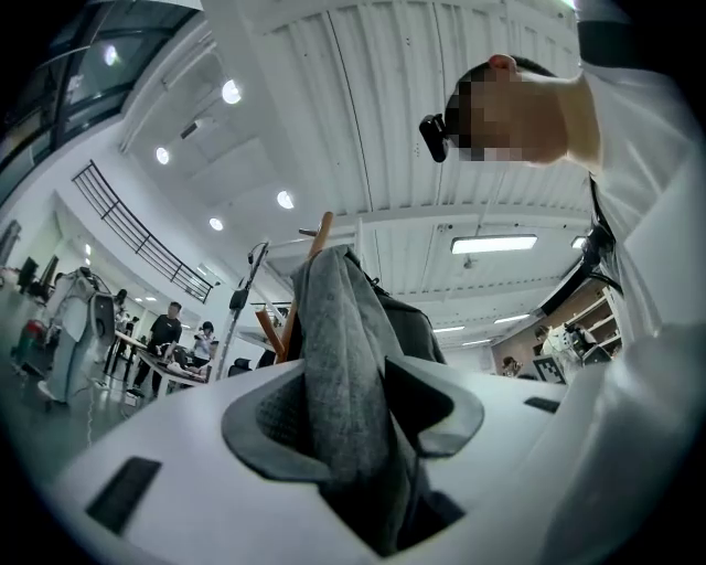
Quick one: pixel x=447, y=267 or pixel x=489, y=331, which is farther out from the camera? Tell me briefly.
pixel x=489, y=331
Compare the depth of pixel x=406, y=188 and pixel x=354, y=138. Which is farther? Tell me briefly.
I think pixel x=406, y=188.
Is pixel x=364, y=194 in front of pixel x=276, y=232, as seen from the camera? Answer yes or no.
Yes
